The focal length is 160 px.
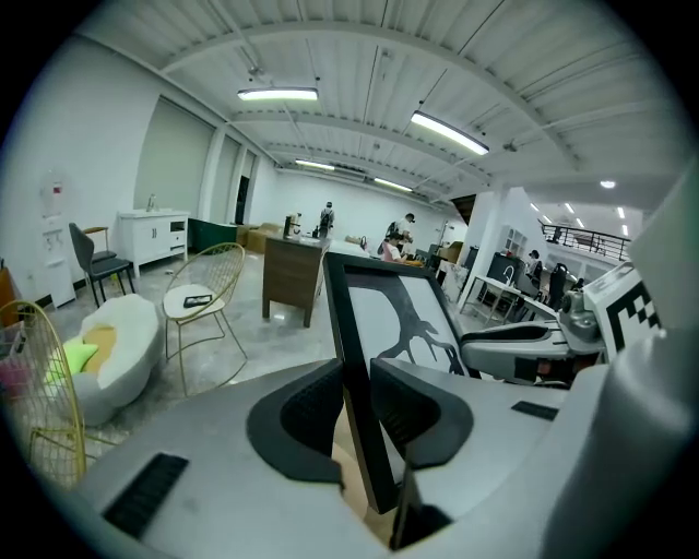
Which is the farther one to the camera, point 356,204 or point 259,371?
point 356,204

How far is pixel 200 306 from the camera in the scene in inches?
24.70

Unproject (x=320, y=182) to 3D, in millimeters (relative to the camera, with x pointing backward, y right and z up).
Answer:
(-4563, -938, 3005)

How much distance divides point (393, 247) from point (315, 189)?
11.121 feet

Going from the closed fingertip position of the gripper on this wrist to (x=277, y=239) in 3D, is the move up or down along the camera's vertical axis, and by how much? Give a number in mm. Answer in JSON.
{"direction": "up", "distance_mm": 370}

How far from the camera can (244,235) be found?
3.29m

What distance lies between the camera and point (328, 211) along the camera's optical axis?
4434mm

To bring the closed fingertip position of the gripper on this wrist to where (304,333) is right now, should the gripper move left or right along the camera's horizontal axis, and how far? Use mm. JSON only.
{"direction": "left", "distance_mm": 411}

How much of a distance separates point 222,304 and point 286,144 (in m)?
4.68

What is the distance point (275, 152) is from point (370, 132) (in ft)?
9.29

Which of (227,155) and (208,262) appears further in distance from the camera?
(227,155)

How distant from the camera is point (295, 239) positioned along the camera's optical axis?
4.126 ft

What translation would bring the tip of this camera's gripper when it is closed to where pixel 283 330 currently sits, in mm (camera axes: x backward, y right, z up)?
(-1208, -586, -366)

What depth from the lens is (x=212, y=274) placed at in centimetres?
184.8

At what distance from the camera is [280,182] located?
456.0cm

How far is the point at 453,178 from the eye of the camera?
322.5 centimetres

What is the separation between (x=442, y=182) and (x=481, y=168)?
1.39 m

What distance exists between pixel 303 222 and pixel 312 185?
1195 mm

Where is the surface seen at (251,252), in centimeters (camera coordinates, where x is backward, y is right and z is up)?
(-317.8, -211.5, 60.5)

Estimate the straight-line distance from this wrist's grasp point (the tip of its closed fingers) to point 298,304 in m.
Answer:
1.33

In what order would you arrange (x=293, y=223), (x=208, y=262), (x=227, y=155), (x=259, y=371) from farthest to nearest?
(x=227, y=155)
(x=208, y=262)
(x=293, y=223)
(x=259, y=371)

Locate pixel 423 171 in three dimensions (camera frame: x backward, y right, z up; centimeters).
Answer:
(-351.8, 180.5, 275.1)

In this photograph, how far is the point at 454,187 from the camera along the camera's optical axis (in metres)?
3.62

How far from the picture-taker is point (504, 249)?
10.586 feet

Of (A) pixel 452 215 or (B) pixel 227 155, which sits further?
(A) pixel 452 215

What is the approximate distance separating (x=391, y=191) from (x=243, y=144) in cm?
419.1

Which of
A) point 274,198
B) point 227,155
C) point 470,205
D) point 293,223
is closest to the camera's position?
point 293,223
